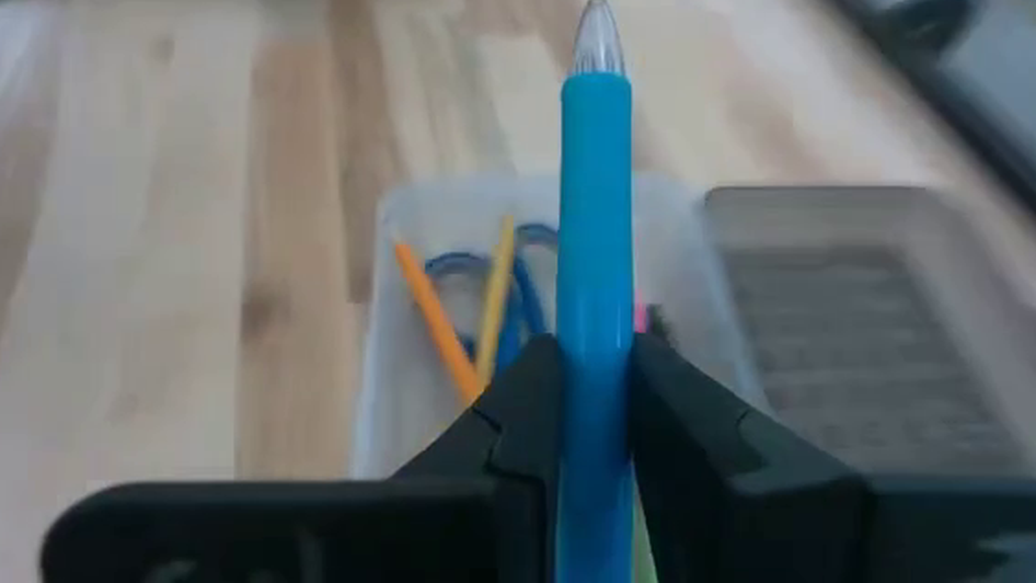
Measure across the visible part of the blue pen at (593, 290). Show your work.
True span ~ 1.2 cm
Endpoints: (558, 290), (631, 290)
Span in pixels = 631 - 558 = 73 px
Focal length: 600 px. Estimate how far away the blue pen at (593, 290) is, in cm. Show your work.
Depth = focal length * true span / span in pixels = 600 * 1.2 / 73 = 9.9 cm
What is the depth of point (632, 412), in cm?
9.0
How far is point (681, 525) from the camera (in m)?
0.07
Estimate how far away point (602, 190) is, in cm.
10.4
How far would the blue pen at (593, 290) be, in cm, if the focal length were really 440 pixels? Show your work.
Depth = focal length * true span / span in pixels = 440 * 1.2 / 73 = 7.2 cm
